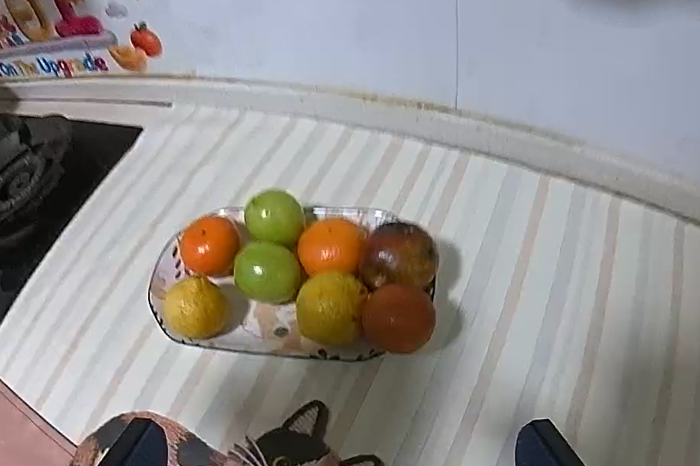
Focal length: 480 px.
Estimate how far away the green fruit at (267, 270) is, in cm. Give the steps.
Real size ≈ 5.1 cm
Edge pixels: (261, 301), (273, 243)
Size in the image = √((273 - 261)² + (301 - 243)²) = 59 px
Distance from the camera = focal length · real size / size in the image = 480 · 5.1 / 59 = 41.5 cm
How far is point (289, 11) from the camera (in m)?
0.456
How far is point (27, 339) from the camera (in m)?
0.478
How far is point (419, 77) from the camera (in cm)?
47.2
